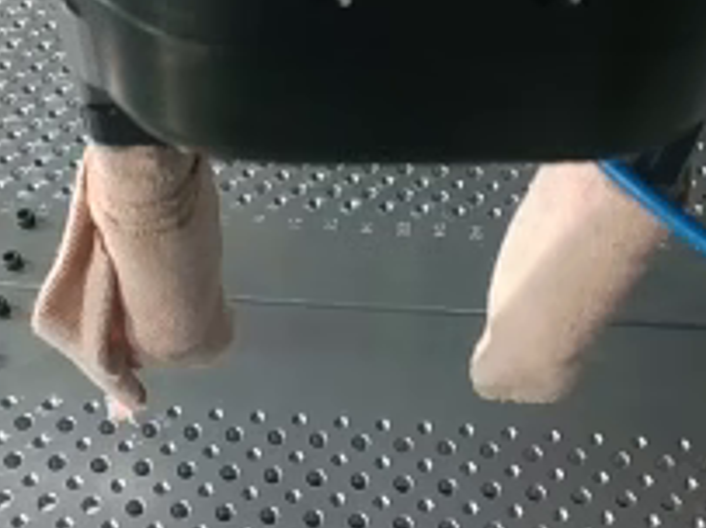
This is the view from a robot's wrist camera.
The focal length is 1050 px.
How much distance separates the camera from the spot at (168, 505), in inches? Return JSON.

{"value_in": 18.5}

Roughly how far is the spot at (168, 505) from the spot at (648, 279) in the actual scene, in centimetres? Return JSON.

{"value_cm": 27.6}

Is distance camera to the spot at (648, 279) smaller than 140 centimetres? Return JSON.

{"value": true}

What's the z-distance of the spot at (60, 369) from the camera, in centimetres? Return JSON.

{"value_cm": 51.3}

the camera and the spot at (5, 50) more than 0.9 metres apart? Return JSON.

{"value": false}

